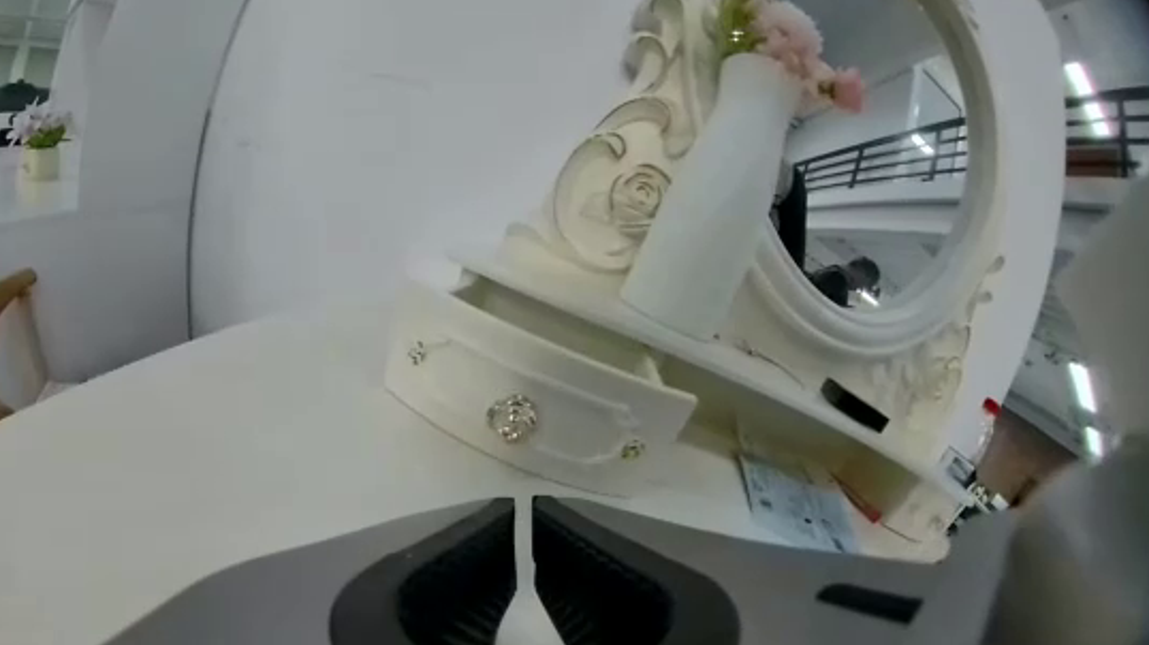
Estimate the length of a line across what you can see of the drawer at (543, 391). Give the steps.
Real size ≈ 16.9 cm
Edge pixels: (395, 329), (669, 444)
Apparent size = √((669 - 395)² + (444 - 329)²) = 297 px
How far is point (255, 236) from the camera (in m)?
0.413
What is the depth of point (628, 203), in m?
0.281
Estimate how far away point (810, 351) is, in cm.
29.9
